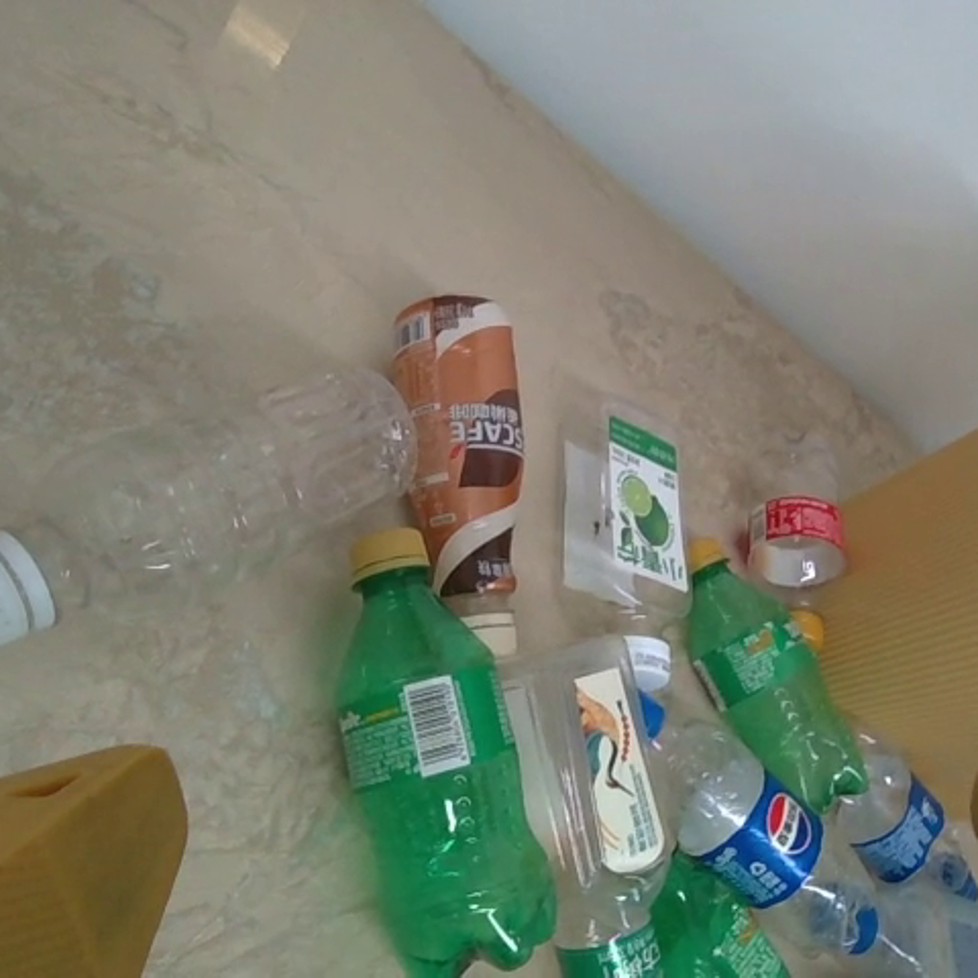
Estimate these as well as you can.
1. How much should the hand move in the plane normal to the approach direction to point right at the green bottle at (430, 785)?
0.046 m left / 0.134 m down
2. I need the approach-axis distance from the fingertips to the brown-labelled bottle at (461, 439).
0.247 m
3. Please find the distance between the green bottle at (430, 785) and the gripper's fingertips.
0.188 m
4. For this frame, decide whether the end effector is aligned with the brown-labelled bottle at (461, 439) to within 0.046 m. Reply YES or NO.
NO
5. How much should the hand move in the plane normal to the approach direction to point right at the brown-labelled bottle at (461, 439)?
0.047 m left / 0.061 m down
